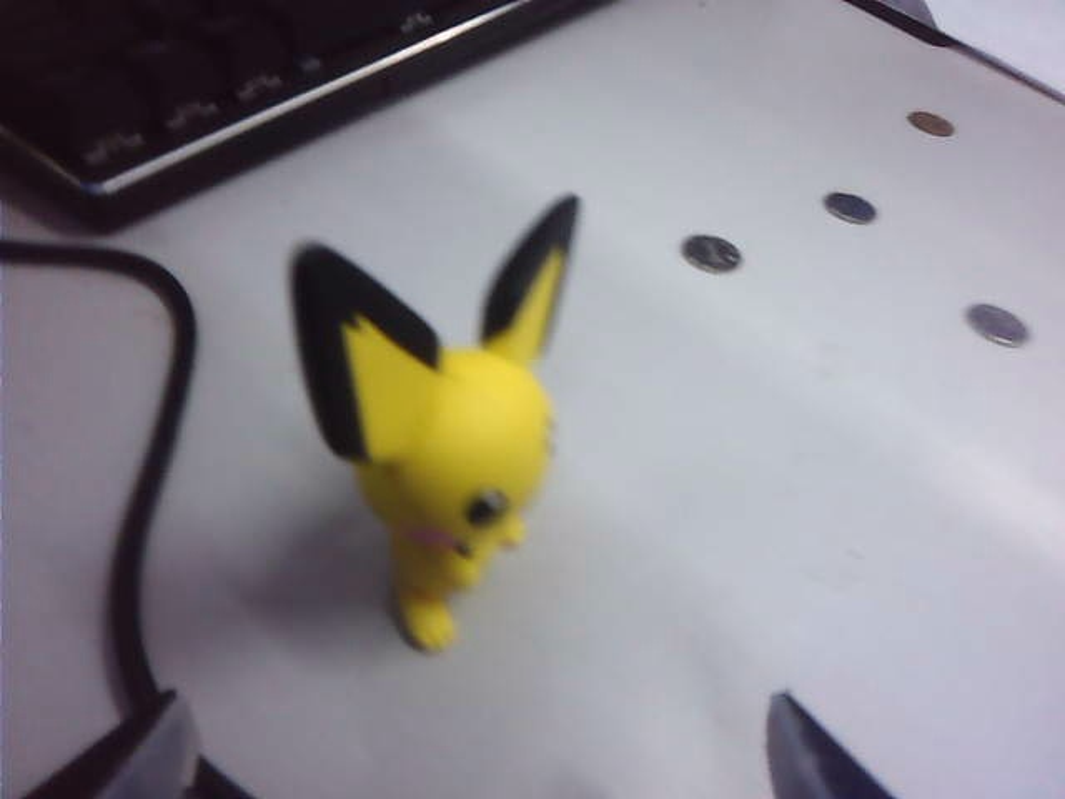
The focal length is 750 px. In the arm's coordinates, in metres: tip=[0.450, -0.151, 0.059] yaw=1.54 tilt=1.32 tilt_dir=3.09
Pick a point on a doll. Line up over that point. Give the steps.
Doll: pixel (446, 451)
Where the gripper would land: (466, 795)
Offset right in the image: about -0.006 m
Offset up in the image: about 0.027 m
Image right, in the arm's axes = (cos(yaw), sin(yaw)) = (cos(1.54), sin(1.54)) = (0.031, 1.000)
Image up, in the arm's axes = (-sin(yaw), cos(yaw)) = (-1.000, 0.031)
Move = offset right * image right + offset up * image up = -0.006 * (0.031, 1.000) + 0.027 * (-1.000, 0.031) = (-0.027, -0.005) m
New position = tip + move = (0.450, -0.151) + (-0.027, -0.005) = (0.423, -0.156) m
Length of the move = sqrt((-0.027)^2 + (-0.005)^2) = 0.027 m
Lined up already (within 0.02 m)? 0.027 >= 0.02, so no
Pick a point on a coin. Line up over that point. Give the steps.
Coin: pixel (931, 125)
Where the gripper would land: (466, 795)
Offset right in the image: about 0.177 m
Offset up in the image: about 0.284 m
Image right, in the arm's axes = (cos(yaw), sin(yaw)) = (cos(1.54), sin(1.54)) = (0.031, 1.000)
Image up, in the arm's axes = (-sin(yaw), cos(yaw)) = (-1.000, 0.031)
Move = offset right * image right + offset up * image up = 0.177 * (0.031, 1.000) + 0.284 * (-1.000, 0.031) = (-0.279, 0.186) m
New position = tip + move = (0.450, -0.151) + (-0.279, 0.186) = (0.171, 0.035) m
Length of the move = sqrt((-0.279)^2 + 0.186^2) = 0.335 m
Lined up already (within 0.02 m)? 0.335 >= 0.02, so no
